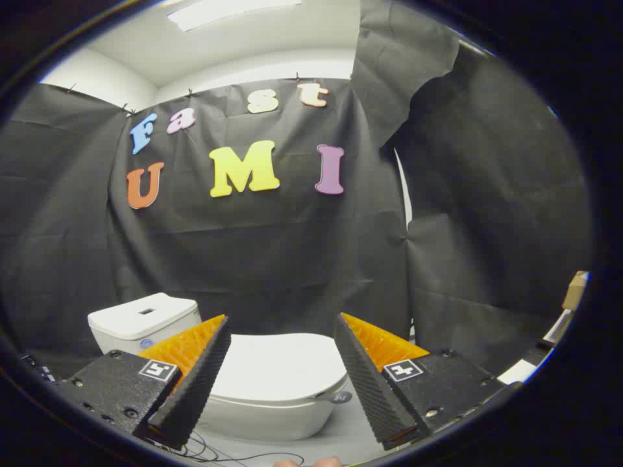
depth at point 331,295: 44.5 in.
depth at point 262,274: 43.3 in.
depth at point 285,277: 43.7 in.
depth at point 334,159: 42.2 in.
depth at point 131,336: 10.6 in.
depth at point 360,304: 43.4 in.
